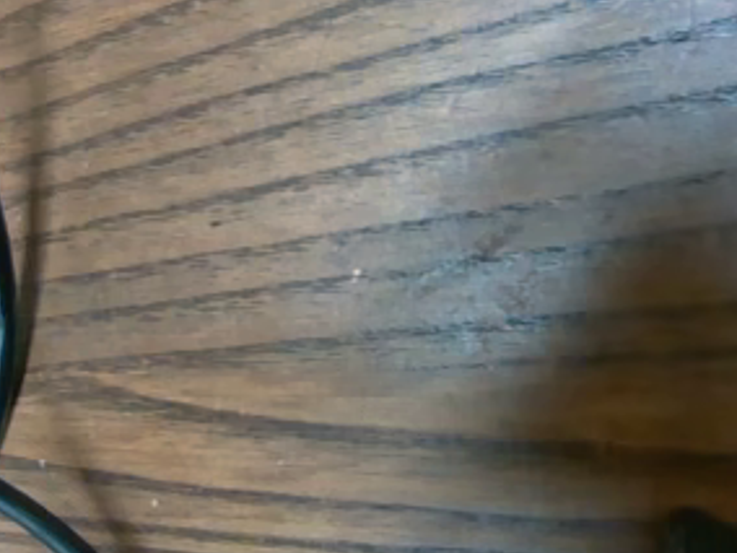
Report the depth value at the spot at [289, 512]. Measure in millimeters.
120

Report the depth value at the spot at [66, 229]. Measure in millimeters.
129

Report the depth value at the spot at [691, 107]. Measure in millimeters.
102

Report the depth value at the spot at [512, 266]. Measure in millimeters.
109

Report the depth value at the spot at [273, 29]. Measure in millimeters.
117

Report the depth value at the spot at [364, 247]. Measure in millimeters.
114

